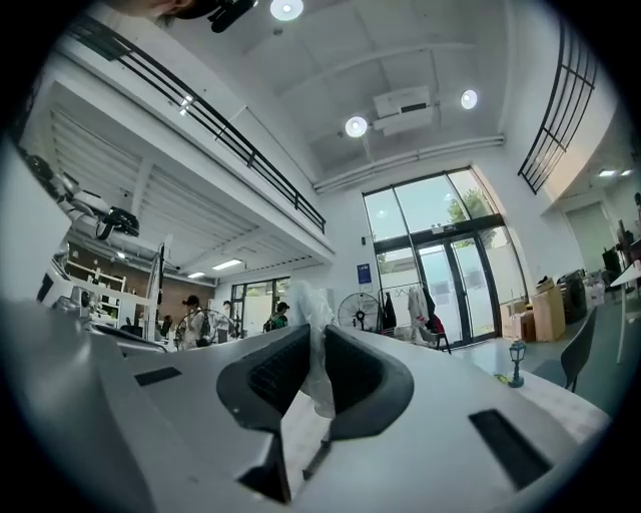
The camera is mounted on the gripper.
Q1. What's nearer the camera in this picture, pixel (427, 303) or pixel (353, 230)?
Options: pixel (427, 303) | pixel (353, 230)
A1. pixel (427, 303)

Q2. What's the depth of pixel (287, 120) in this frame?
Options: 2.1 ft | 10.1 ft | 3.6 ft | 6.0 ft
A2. 10.1 ft

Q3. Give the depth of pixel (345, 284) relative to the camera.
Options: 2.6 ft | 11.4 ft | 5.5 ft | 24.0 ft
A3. 11.4 ft

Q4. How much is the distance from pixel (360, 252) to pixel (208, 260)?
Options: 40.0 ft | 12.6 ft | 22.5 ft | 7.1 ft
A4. 12.6 ft

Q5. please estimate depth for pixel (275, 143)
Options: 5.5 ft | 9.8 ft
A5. 9.8 ft

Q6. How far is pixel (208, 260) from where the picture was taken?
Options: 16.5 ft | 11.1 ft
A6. 11.1 ft

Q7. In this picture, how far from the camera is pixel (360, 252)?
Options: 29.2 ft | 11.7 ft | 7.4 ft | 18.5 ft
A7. 11.7 ft

